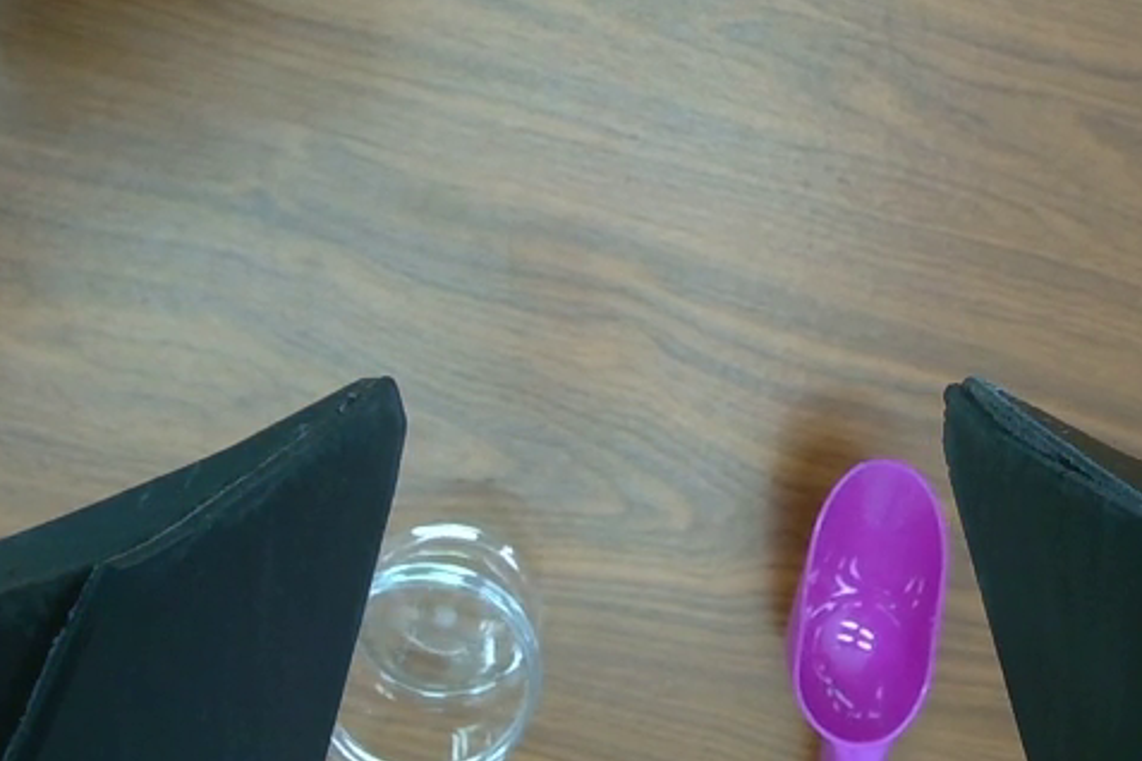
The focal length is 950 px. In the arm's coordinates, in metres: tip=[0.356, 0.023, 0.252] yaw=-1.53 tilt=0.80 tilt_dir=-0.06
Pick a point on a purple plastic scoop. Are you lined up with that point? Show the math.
Purple plastic scoop: at (863, 632)
Where the gripper would land if lowered vertically: (614, 281)
Gap right in the image ≈ 0.105 m
Gap up in the image ≈ -0.149 m
Image right, in the arm's axes = (cos(yaw), sin(yaw)) = (cos(-1.53), sin(-1.53)) = (0.041, -0.999)
Image up, in the arm's axes = (-sin(yaw), cos(yaw)) = (0.999, 0.041)
Move = gap right × image right + gap up × image up = 0.105 × (0.041, -0.999) + (-0.149) × (0.999, 0.041) = (-0.145, -0.111) m
Goal = tip + move = (0.356, 0.023) + (-0.145, -0.111) = (0.211, -0.088) m
Length of the move = √((-0.145)² + (-0.111)²) = 0.183 m
Lined up (within 0.02 m)? 0.183 ≥ 0.02, so no
